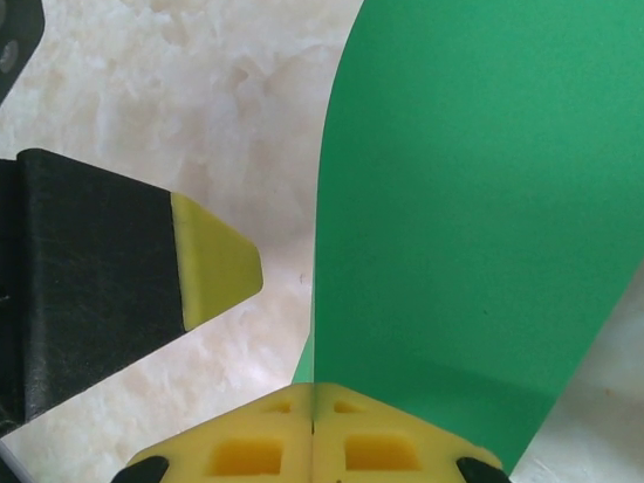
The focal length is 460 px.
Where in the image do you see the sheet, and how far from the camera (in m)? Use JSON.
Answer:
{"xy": [500, 181], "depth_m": 0.137}

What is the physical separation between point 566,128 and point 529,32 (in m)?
0.031

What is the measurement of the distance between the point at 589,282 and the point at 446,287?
0.126 feet

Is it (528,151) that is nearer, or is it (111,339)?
(111,339)

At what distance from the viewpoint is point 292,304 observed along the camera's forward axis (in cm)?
18.3

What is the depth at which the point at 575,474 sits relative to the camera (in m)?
0.124

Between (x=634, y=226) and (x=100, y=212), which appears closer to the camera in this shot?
(x=100, y=212)

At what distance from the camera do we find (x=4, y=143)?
0.367m

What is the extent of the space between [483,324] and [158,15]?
240 mm

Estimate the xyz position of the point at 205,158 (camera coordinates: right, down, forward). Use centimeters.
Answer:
(-5.6, -4.0, 22.1)

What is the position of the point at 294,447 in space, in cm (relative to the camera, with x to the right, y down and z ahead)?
(-0.4, 3.0, 6.6)

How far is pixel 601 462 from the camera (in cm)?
12.1

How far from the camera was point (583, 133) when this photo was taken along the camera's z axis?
12.7 cm

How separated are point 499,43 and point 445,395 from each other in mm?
109

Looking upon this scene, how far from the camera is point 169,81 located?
24.4 centimetres

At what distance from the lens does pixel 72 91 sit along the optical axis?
0.307m

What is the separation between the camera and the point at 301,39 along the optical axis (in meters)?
0.193

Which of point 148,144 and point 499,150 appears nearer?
point 499,150
